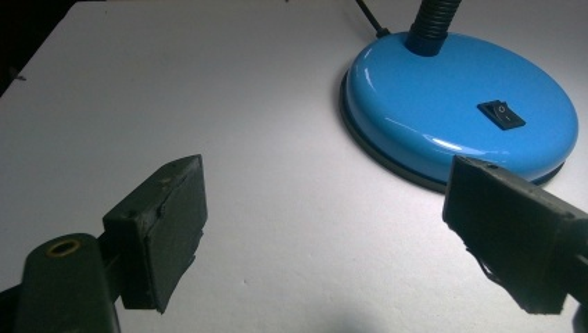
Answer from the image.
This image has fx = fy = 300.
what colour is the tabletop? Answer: the tabletop is white or light grey.
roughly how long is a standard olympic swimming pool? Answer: 50 metres
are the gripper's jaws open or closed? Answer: wide open
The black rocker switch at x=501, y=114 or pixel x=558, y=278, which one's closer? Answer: Pixel x=558, y=278
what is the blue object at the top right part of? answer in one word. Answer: lamp
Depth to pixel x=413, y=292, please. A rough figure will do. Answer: 13 centimeters
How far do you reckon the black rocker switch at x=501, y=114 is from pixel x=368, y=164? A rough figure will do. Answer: 8 centimeters
